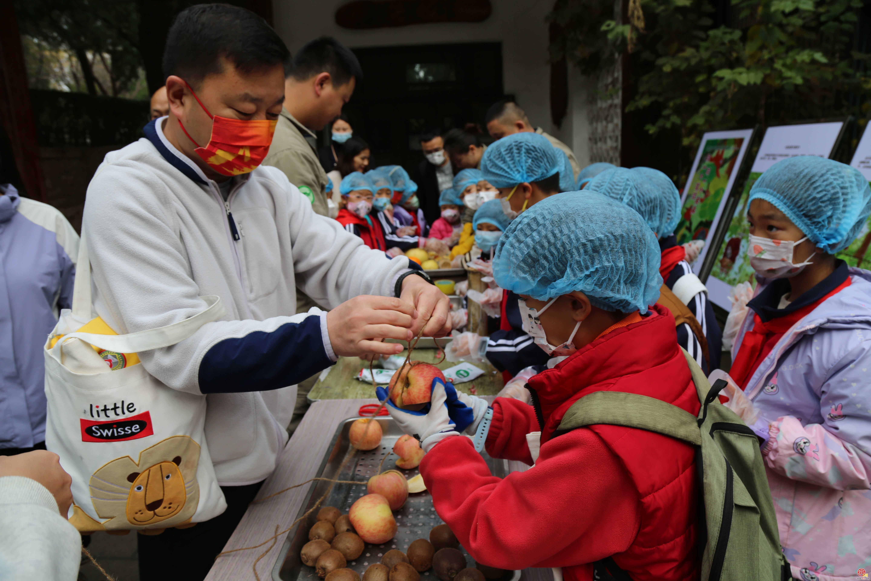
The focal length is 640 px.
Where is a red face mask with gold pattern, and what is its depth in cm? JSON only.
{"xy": [233, 143], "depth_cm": 106.3}
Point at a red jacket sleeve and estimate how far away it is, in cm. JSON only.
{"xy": [537, 503], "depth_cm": 78.6}
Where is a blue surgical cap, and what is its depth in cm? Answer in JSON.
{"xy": [580, 253], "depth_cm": 86.6}
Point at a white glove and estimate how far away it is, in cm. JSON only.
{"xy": [424, 419], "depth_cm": 100.0}
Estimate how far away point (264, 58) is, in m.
1.047
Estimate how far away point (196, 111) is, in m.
1.050
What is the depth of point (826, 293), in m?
1.283
